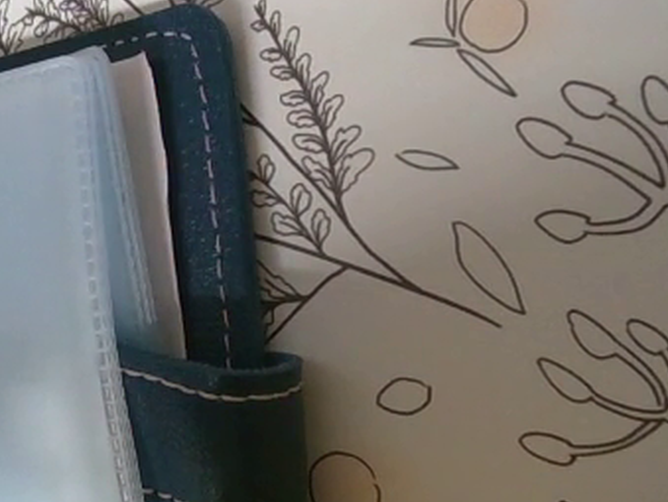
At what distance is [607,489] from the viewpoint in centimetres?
8.0

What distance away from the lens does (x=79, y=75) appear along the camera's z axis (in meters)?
0.089

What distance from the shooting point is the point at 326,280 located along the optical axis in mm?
90

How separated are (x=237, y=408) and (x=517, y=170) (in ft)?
0.125

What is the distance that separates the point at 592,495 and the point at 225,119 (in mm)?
57

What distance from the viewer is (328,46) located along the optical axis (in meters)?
0.089

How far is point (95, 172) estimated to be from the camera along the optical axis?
8.9cm

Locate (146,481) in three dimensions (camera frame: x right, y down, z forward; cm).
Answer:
(-2.2, 2.8, 8.9)

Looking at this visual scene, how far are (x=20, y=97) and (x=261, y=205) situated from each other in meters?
0.033

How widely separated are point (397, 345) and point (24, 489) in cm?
5.1

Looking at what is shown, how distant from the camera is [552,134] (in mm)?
80

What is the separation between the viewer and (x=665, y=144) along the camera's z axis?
0.076m

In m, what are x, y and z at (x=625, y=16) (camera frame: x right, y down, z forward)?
(0.028, -0.022, 0.077)

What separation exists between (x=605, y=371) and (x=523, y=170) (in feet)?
0.071

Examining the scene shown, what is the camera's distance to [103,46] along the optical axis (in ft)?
0.317

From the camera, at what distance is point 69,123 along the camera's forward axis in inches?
3.52

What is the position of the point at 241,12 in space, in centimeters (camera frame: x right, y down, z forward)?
(-1.1, -2.9, 9.3)

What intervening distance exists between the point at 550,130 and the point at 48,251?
5.9 centimetres
